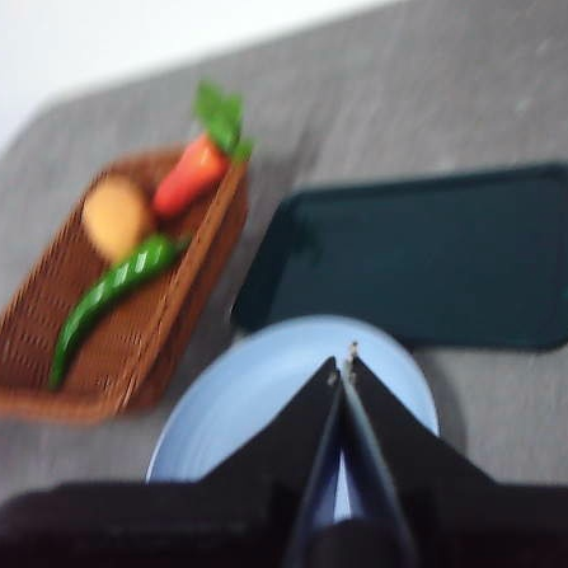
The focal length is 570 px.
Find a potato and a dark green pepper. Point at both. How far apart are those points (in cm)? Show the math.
Potato: pixel (117, 215), depth ≈ 53.7 cm
Dark green pepper: pixel (153, 257), depth ≈ 52.4 cm
Difference in the image plane ≈ 5.4 cm
Depth difference = 53.7 - 52.4 = 1.3 cm
Straight-line distance = sqrt(difference in the image plane^2 + depth difference^2) = sqrt(5.4^2 + 1.3^2) = 5.6 cm
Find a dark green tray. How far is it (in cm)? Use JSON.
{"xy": [464, 259], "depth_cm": 41.7}
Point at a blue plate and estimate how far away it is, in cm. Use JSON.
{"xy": [252, 380], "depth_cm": 42.0}
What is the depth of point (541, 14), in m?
0.57
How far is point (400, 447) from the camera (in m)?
0.09
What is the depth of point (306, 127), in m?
0.62
